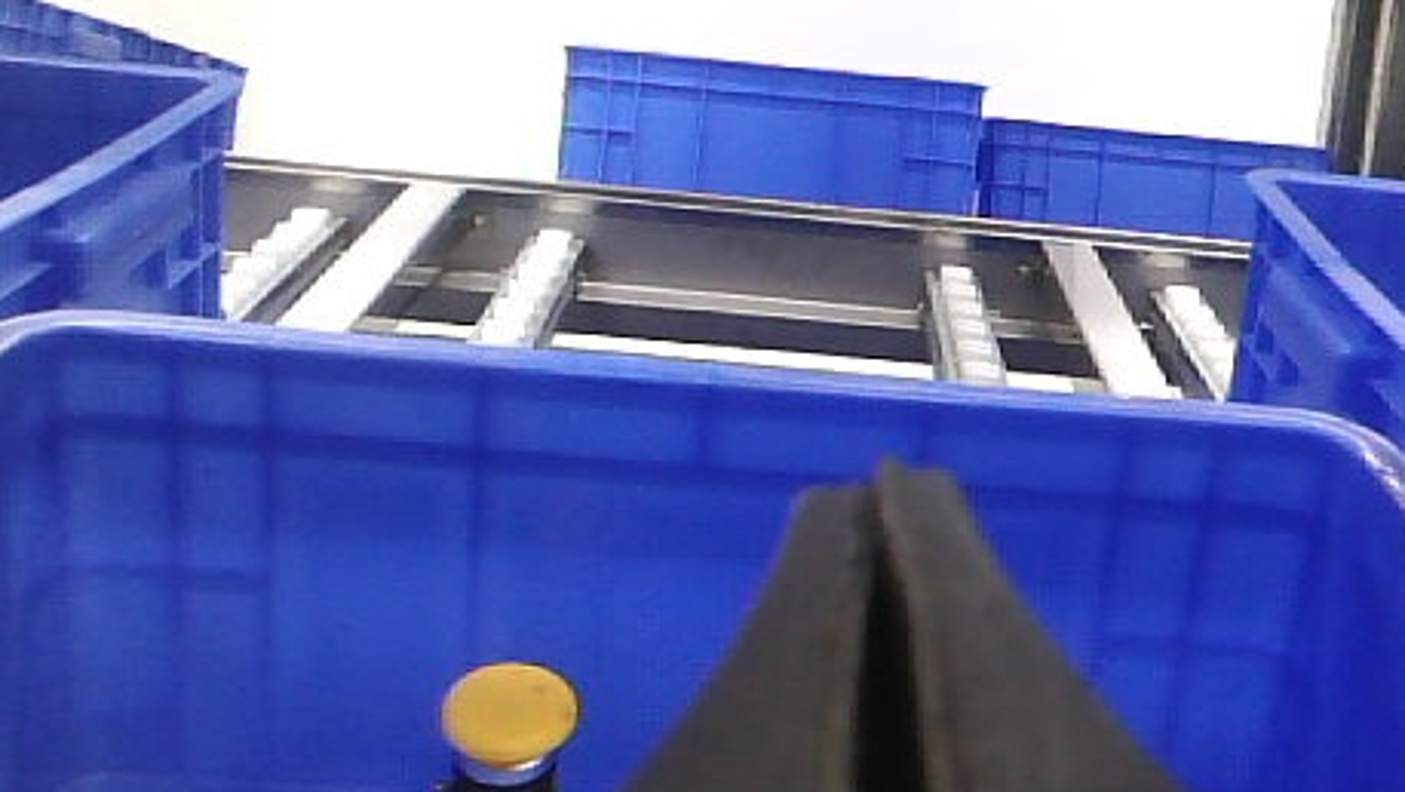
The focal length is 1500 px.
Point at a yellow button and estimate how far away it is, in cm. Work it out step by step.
Position in the image: (507, 713)
Edge pixels: (443, 716), (578, 716)
Size in pixels = 578 - 443 = 135 px
Physical size ~ 3.6 cm
Distance from the camera = focal length * physical size / size in pixels = 1500 * 3.6 / 135 = 40.0 cm
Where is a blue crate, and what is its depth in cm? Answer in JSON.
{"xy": [200, 560], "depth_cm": 46.0}
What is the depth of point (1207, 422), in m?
0.456
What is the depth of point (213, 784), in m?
0.478
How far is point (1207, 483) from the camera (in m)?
0.460
